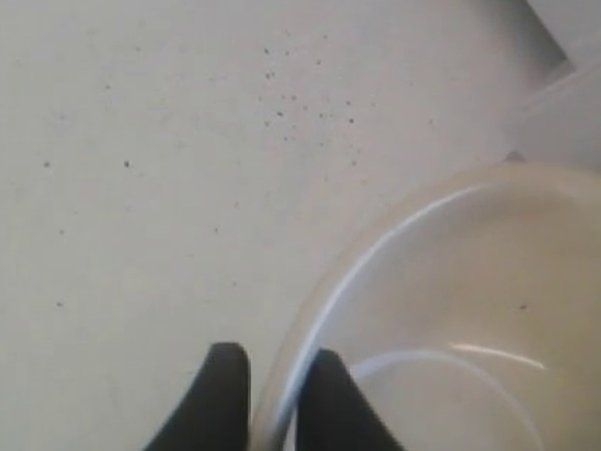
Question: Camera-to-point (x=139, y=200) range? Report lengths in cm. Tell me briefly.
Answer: Roughly 18.8 centimeters from the viewpoint.

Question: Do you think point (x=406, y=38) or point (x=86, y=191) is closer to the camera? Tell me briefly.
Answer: Looks like point (x=86, y=191).

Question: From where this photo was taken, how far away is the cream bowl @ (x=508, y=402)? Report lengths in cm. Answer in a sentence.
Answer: It's about 16.5 centimeters away.

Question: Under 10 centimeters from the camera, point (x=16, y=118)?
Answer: no

